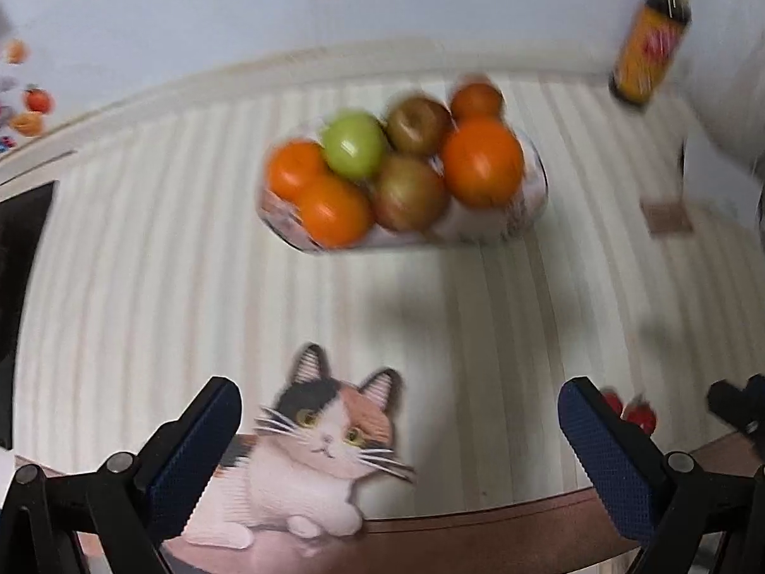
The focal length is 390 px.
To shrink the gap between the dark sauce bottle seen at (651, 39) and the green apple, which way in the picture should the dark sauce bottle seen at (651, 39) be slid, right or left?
left
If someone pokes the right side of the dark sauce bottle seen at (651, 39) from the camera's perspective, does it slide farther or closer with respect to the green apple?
closer
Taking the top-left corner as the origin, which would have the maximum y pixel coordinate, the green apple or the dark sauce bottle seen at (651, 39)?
the green apple
